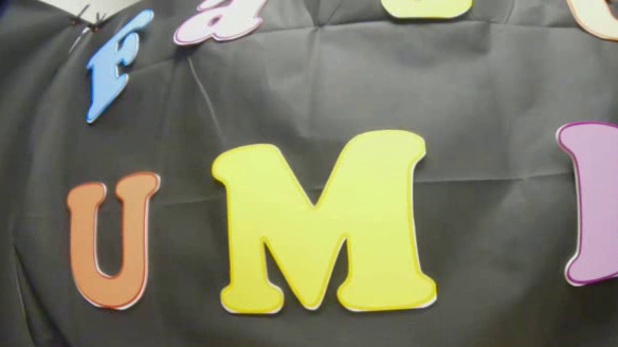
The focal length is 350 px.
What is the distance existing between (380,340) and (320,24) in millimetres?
683

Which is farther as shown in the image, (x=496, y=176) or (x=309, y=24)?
(x=309, y=24)

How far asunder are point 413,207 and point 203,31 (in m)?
0.649

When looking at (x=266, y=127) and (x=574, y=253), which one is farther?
(x=266, y=127)

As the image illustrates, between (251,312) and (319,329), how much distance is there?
0.388 feet

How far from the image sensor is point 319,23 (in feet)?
2.176

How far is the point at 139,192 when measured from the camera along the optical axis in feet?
2.039

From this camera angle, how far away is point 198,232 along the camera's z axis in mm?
574

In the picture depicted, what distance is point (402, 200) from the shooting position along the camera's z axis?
0.499 metres

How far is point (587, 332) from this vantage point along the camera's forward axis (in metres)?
0.366

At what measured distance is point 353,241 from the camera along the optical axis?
49.9cm

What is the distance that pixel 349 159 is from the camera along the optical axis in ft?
1.768

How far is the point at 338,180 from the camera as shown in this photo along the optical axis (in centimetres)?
53.3

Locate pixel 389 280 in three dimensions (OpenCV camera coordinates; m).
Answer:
(0.116, 0.181, 0.469)

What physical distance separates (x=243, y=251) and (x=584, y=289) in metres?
0.577

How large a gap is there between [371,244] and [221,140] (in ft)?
1.121

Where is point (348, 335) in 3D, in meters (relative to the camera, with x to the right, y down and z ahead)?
(0.048, 0.279, 0.463)

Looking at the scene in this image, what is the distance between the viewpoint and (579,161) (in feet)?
1.369

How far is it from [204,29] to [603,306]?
41.13 inches

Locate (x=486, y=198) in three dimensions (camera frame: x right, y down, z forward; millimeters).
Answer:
(270, 38, 467)

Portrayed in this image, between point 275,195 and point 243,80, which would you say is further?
point 243,80
